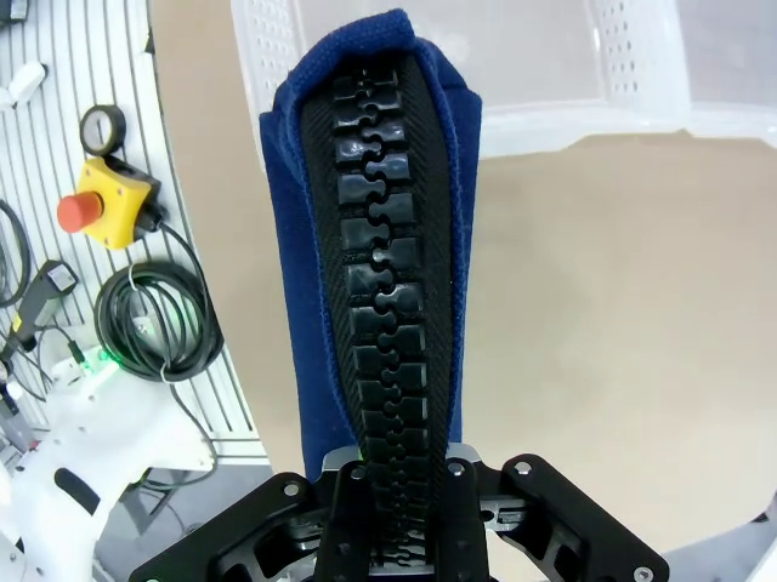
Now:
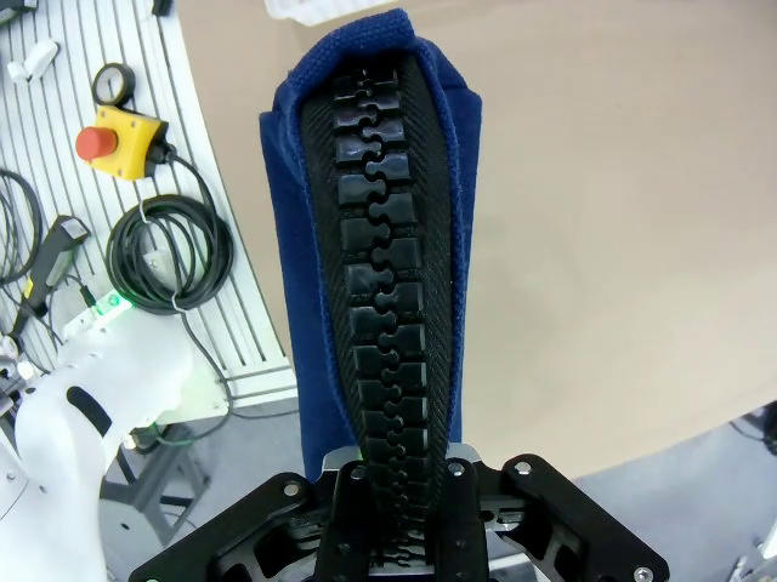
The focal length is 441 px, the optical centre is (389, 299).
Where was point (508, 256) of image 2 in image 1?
[509, 418]
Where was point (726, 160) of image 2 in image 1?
[760, 331]
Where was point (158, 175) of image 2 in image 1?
[149, 239]
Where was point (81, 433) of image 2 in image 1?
[71, 516]
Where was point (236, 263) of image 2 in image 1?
[225, 344]
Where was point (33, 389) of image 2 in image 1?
[22, 468]
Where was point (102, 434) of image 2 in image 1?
[91, 513]
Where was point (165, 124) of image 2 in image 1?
[157, 185]
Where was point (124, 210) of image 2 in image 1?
[114, 269]
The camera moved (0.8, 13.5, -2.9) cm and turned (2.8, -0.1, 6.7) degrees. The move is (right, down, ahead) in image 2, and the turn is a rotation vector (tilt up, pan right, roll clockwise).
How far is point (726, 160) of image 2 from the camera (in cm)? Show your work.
Same point in image 1: (760, 331)
Lens distortion: too large to triangulate
Estimated depth ≈ 31.3 cm
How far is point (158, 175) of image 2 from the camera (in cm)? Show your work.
Same point in image 1: (149, 239)
Lens distortion: too large to triangulate
Estimated depth ≈ 47.2 cm
